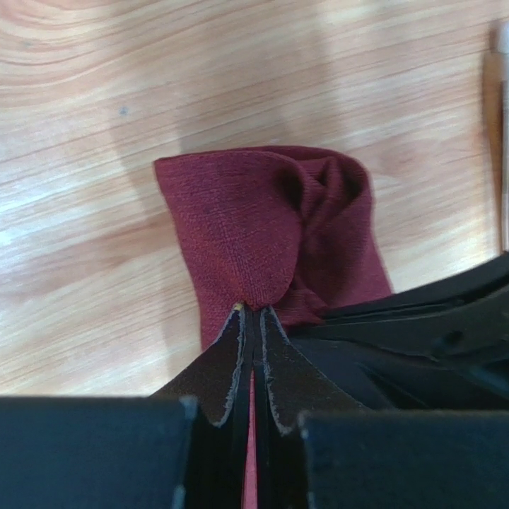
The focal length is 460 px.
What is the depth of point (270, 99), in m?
0.18
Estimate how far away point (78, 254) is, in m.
0.17
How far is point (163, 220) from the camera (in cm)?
17.6
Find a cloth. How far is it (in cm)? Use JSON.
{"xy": [269, 203], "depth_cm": 15.3}
